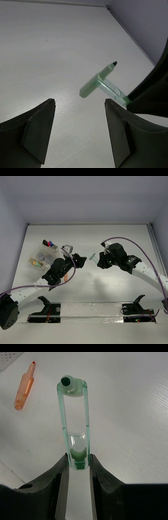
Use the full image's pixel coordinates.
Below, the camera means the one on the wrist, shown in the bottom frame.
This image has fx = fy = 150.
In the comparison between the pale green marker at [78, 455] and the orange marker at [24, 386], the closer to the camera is the pale green marker.
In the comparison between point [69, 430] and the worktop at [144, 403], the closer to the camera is the worktop at [144, 403].
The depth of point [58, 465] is 11cm.
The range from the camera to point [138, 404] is 27cm.
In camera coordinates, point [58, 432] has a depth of 33cm.
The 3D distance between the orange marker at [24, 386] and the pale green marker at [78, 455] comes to 27cm.
